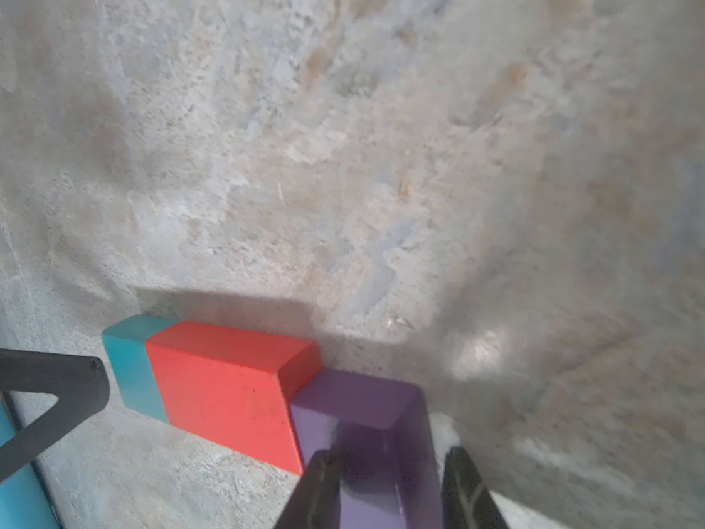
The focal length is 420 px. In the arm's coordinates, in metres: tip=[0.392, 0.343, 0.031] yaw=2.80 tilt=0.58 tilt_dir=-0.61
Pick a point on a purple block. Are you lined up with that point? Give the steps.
Purple block: pixel (364, 413)
Where the gripper would land: (392, 462)
Gap right in the image ≈ -0.007 m
Gap up in the image ≈ 0.010 m
Image right, in the arm's axes = (cos(yaw), sin(yaw)) = (cos(2.80), sin(2.80)) = (-0.942, 0.335)
Image up, in the arm's axes = (-sin(yaw), cos(yaw)) = (-0.335, -0.942)
Move = gap right * image right + gap up * image up = -0.007 * (-0.942, 0.335) + 0.010 * (-0.335, -0.942) = (0.003, -0.012) m
Goal = tip + move = (0.392, 0.343) + (0.003, -0.012) = (0.395, 0.331) m
Distance to move = sqrt(0.003^2 + (-0.012)^2) = 0.012 m
Lined up (within 0.02 m)? 0.012 < 0.02, so yes
